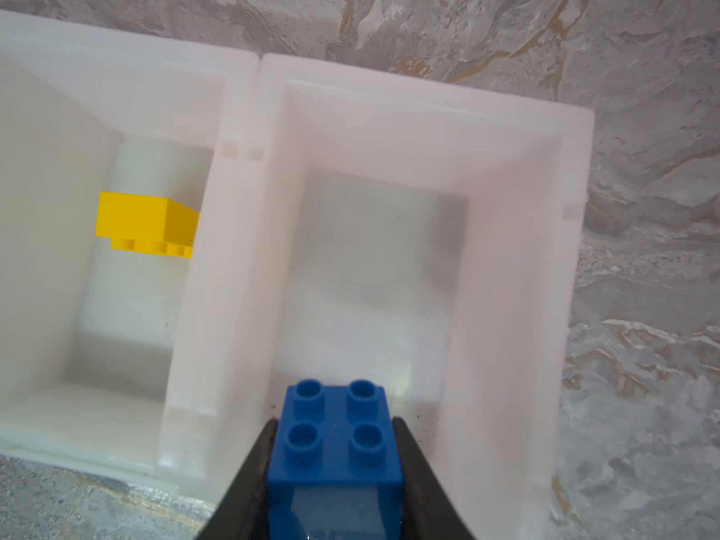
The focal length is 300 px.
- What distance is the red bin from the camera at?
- I don't see any red bin in this image.
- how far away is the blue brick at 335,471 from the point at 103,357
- ~17.7 centimeters
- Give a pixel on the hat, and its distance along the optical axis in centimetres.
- I can't find the hat in this picture.
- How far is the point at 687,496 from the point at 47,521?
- Around 36.6 centimeters.
